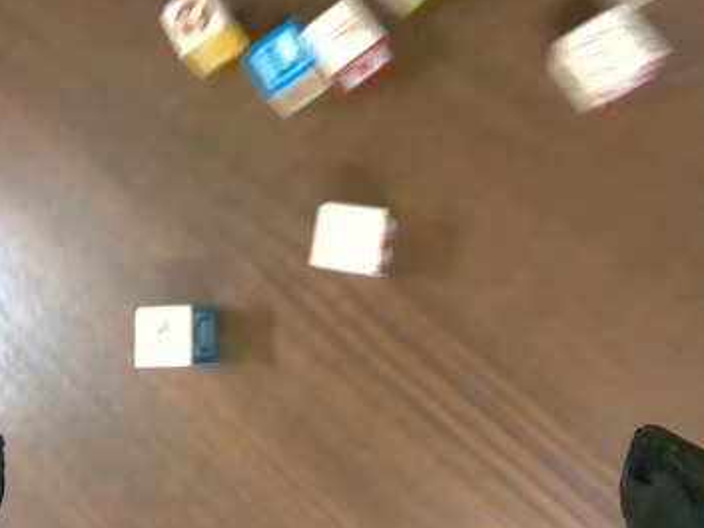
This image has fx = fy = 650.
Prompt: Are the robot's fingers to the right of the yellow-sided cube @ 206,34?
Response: Yes.

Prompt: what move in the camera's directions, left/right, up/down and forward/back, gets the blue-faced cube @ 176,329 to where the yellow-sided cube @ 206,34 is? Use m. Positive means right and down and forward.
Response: [+0.011, -0.155, +0.024]

